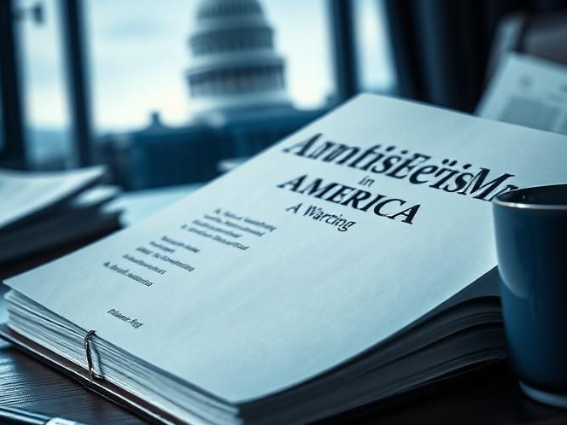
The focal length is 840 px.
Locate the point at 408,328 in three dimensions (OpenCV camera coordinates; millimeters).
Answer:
(56, 51, 375)

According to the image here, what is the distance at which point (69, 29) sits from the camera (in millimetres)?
2847

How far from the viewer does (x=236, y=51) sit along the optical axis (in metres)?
3.26

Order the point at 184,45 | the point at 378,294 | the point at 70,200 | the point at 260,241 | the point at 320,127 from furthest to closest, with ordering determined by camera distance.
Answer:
the point at 184,45
the point at 70,200
the point at 320,127
the point at 260,241
the point at 378,294

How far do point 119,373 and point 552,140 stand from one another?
26 cm

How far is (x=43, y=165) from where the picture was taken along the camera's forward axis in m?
3.08

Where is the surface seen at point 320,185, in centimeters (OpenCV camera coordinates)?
(2, -2, 52)

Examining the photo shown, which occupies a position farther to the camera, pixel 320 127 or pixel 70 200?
pixel 70 200

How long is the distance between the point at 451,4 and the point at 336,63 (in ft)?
1.64

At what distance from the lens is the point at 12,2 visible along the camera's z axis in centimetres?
274

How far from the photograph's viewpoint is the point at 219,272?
459 millimetres

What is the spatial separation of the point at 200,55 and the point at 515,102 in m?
1.90

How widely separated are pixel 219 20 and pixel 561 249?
9.75 ft

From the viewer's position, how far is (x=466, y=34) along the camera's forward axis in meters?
3.26

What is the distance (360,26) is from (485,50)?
1.66 ft

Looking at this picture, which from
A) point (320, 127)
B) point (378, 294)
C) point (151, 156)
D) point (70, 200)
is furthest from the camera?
point (151, 156)

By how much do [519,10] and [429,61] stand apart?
0.44 meters

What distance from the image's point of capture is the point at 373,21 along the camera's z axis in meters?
3.42

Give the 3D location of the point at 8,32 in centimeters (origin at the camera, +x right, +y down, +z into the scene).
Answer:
(-91, -60, 274)

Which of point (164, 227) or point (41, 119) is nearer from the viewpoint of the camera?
point (164, 227)

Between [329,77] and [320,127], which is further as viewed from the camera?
[329,77]

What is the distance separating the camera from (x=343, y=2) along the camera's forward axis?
3320 mm

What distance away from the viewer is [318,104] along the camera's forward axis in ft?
10.6
